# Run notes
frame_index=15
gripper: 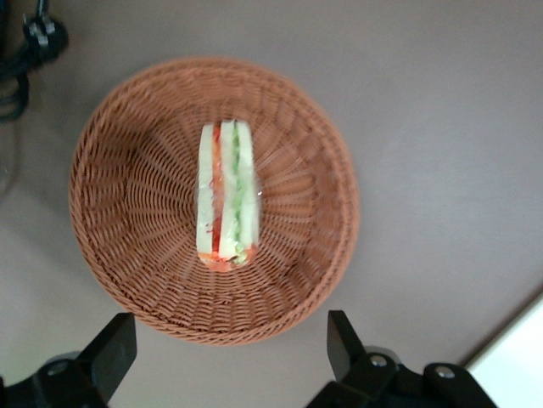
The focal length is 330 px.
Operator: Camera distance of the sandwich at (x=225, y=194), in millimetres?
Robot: 292 millimeters
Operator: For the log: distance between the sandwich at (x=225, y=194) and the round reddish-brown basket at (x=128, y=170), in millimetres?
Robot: 135 millimeters
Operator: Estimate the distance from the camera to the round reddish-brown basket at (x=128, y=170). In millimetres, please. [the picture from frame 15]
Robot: 355 millimeters
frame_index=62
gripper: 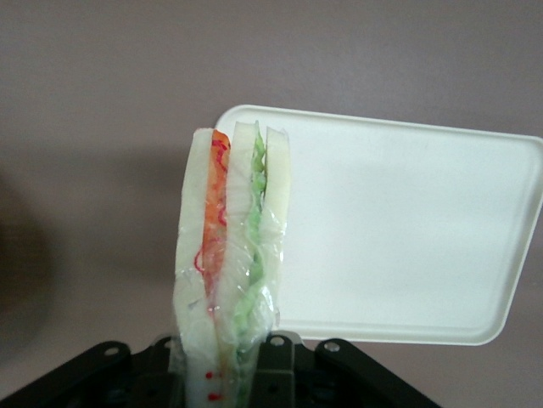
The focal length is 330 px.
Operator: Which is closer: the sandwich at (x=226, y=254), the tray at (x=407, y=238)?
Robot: the sandwich
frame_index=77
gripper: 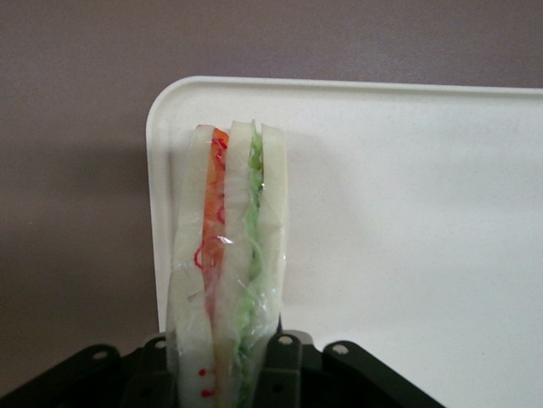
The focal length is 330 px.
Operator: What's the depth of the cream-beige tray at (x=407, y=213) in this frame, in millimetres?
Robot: 219 millimeters
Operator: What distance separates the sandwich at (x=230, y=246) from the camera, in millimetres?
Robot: 128 millimeters
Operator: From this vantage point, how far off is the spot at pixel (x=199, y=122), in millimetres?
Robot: 204 millimeters
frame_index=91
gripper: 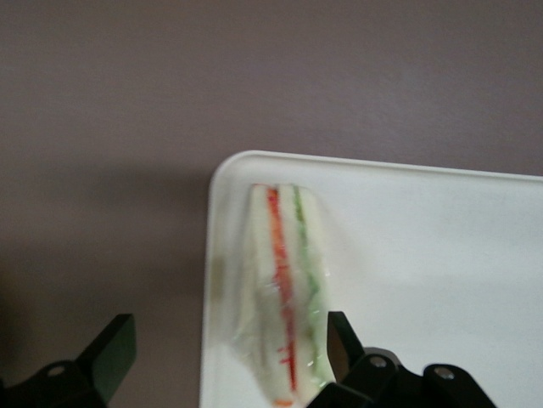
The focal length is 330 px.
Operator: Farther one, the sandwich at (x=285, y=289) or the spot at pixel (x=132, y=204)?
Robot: the spot at pixel (x=132, y=204)
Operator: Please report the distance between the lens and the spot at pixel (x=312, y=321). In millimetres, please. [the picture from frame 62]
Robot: 405 millimeters
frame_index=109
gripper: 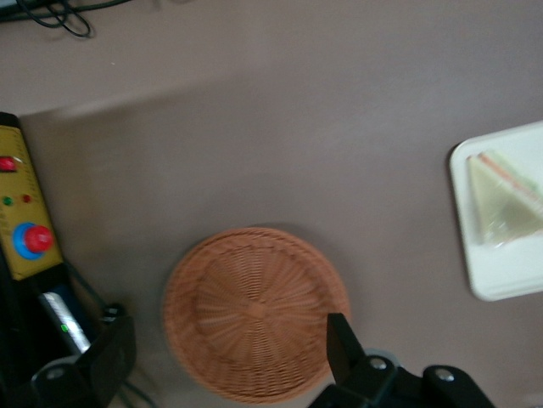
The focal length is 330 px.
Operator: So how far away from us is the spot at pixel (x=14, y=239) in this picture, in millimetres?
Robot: 446 millimeters
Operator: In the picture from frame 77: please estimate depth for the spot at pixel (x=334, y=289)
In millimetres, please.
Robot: 232 millimeters
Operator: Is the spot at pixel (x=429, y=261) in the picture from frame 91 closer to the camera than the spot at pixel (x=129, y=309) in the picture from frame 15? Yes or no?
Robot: yes
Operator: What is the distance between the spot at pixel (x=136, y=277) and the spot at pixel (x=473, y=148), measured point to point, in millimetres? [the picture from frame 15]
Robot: 390 millimeters
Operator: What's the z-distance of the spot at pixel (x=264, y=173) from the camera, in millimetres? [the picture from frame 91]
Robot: 260 millimeters
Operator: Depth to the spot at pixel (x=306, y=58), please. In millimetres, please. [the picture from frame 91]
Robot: 247 millimeters
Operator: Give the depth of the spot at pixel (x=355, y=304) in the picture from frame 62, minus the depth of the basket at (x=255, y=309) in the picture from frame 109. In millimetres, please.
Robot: -147 millimeters
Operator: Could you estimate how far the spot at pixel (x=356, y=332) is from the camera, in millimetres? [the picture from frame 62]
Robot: 414 millimeters
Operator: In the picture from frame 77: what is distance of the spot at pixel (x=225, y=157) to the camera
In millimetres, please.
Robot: 145 millimeters
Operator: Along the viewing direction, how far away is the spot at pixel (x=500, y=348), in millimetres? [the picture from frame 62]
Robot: 436 millimeters
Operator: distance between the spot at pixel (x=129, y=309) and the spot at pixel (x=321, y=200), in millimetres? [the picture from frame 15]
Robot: 238 millimeters
